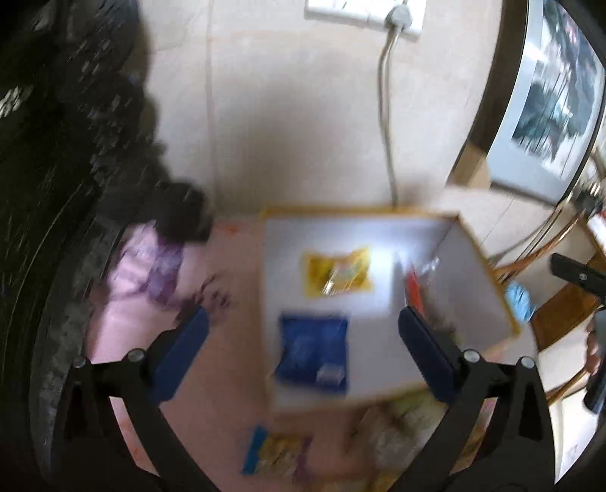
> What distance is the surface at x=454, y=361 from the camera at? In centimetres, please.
Depth: 6.0 centimetres.
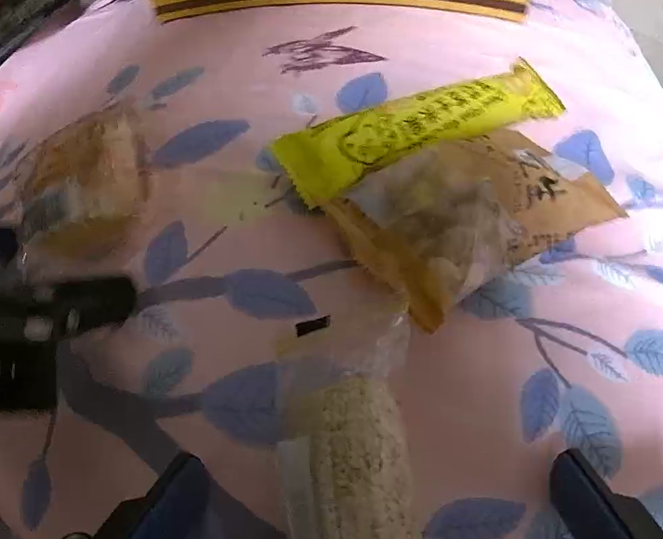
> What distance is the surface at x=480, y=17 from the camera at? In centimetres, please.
Depth: 26.4 centimetres.
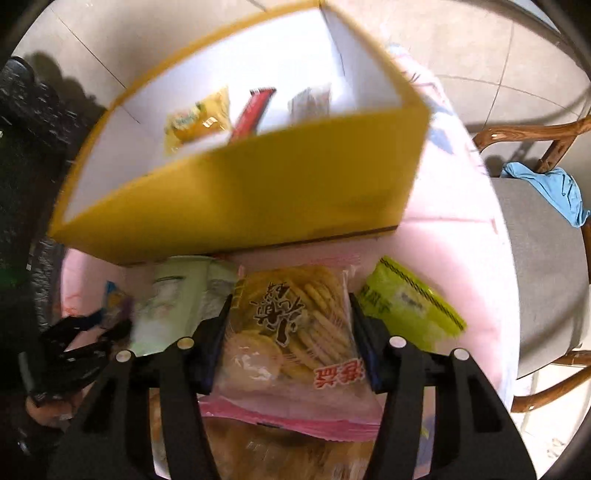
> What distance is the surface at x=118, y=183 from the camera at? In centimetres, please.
Depth: 22.8 centimetres.
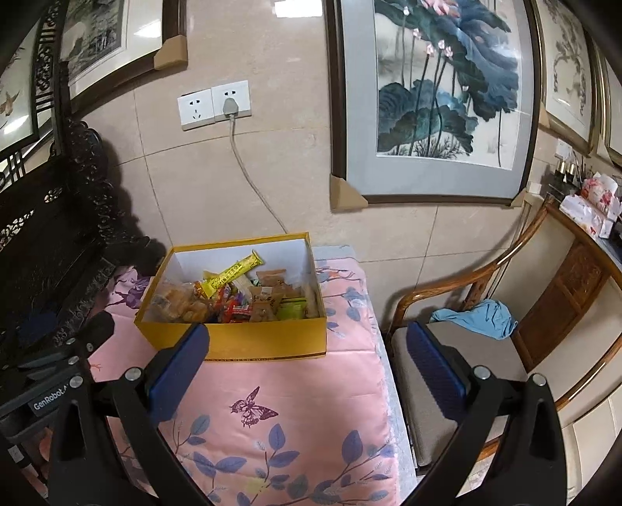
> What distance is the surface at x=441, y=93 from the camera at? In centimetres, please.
Depth: 40.5 centimetres.
